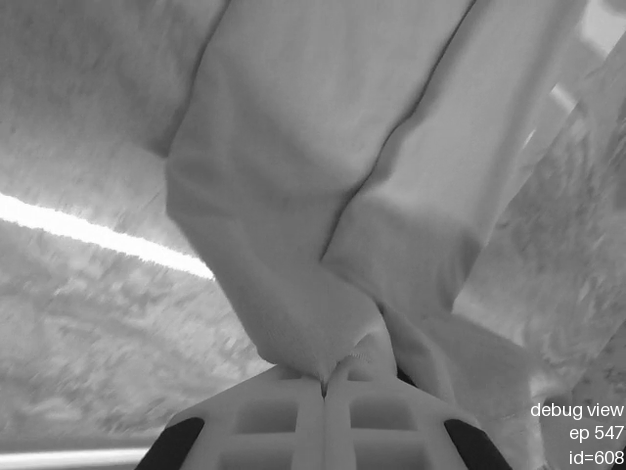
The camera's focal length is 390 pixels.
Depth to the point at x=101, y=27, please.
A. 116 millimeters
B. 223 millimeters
A
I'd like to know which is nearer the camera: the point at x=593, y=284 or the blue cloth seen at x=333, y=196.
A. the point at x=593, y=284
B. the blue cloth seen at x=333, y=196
B
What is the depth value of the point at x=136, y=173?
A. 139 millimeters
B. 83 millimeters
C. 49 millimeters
A
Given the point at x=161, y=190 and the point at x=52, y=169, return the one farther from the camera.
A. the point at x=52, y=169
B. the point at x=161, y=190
B
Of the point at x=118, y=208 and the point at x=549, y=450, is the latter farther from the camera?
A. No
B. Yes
B
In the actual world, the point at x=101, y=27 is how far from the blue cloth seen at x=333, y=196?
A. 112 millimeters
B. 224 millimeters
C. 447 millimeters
A
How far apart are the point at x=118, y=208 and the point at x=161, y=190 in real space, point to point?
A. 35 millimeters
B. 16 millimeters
B
